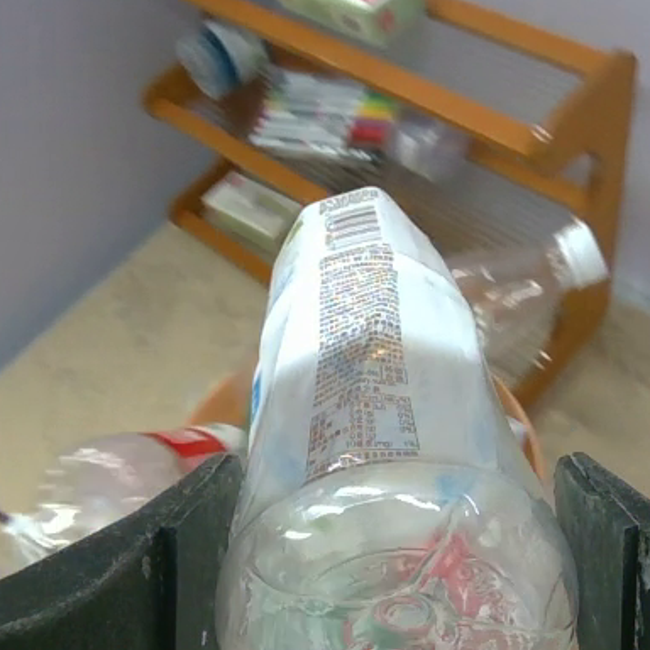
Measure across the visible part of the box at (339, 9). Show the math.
Physical size ≈ 10.8 cm
Opposite edges: (288, 9), (424, 9)
Size in the image = 424 − 288 = 136 px
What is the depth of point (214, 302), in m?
0.830
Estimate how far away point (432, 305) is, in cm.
16.9
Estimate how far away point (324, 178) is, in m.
0.683
